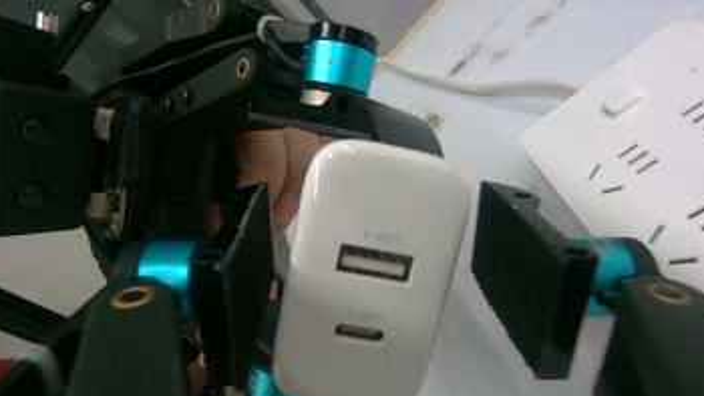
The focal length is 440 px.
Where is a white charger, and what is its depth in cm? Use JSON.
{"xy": [385, 195], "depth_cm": 8.9}
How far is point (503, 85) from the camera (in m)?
0.311
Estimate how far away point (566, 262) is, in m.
0.076
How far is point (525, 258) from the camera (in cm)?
8.8
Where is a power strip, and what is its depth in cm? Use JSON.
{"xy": [646, 149], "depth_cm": 16.9}
